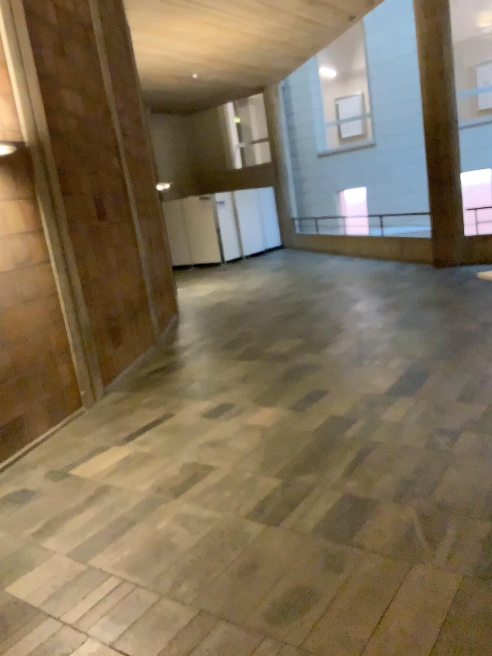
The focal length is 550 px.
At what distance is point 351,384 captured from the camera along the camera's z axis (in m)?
4.46

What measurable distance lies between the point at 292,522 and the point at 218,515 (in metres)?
0.40

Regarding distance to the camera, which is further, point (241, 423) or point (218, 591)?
point (241, 423)

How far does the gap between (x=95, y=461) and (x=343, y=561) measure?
1.97 meters

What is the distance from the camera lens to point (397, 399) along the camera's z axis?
401cm

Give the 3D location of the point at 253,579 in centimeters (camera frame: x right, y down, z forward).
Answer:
(3, 106, 232)

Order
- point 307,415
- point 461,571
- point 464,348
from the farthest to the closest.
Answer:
1. point 464,348
2. point 307,415
3. point 461,571

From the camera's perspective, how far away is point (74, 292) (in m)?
4.70

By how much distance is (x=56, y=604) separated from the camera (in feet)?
7.72

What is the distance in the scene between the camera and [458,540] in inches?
93.7

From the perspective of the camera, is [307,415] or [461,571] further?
[307,415]

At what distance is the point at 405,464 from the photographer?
3082 mm

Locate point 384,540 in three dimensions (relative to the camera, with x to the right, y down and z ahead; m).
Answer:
(0.61, 0.95, 2.44)

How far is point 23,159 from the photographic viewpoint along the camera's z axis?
4227 millimetres

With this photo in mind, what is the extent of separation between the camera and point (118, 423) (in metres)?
4.37

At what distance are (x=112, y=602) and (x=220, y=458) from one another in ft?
4.20

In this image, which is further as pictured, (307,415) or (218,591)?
(307,415)

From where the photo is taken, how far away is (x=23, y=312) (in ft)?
13.5

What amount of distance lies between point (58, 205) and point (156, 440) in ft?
7.07

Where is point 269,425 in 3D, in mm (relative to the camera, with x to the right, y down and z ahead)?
(156, 700, 3895)

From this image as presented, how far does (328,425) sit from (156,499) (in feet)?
4.20

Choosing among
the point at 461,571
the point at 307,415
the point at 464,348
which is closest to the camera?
the point at 461,571

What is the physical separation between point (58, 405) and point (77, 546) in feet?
6.11
